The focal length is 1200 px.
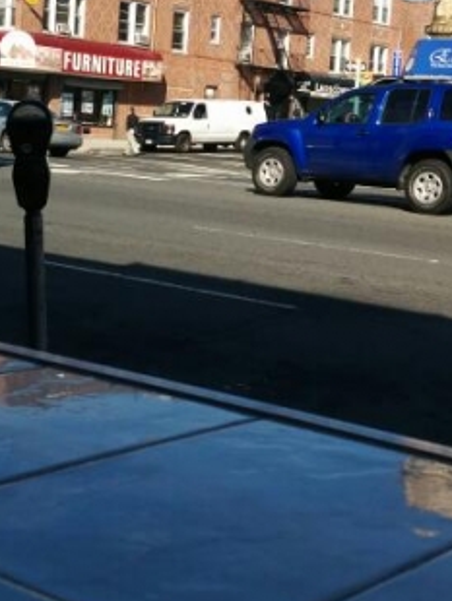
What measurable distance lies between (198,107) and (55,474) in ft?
123

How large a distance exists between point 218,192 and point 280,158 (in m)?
1.17

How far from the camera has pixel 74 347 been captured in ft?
24.3

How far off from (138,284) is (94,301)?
0.87 meters

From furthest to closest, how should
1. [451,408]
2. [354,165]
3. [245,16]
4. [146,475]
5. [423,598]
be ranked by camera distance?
[245,16], [354,165], [451,408], [146,475], [423,598]

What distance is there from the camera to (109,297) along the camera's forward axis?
29.7 ft

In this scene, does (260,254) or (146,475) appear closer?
(146,475)

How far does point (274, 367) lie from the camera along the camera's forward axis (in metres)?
7.00

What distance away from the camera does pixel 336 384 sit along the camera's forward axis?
661 cm

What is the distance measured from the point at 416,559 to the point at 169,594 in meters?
0.68

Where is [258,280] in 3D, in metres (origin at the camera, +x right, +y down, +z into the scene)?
(0.28, -0.18, 10.18)

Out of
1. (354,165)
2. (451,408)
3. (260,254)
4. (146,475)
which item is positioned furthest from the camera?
(354,165)

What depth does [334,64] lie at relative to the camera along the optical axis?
57582 millimetres

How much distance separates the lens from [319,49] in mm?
56420

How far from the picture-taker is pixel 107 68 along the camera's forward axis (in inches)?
1774

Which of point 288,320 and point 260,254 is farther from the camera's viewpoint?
point 260,254

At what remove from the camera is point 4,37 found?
137 feet

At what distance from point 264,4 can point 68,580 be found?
51267 mm

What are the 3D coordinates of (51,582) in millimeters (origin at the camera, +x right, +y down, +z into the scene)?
(-417, 670, 2967)

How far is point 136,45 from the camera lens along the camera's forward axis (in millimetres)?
47176

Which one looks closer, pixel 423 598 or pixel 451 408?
pixel 423 598

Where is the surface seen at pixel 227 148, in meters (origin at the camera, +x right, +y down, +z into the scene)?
(0.07, -5.56, 43.64)

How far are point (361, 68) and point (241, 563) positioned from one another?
2046 inches
